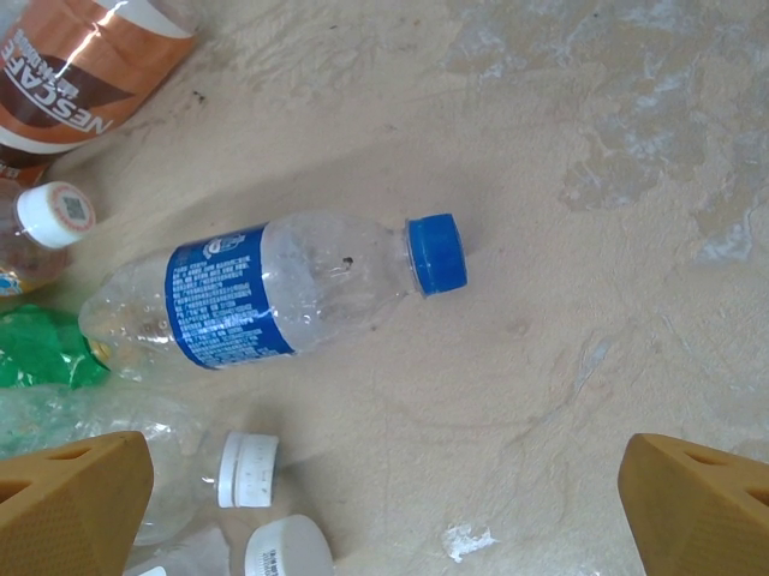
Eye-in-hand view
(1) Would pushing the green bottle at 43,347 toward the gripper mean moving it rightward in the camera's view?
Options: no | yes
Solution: yes
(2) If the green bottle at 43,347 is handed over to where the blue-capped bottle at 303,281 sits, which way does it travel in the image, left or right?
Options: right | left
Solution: right
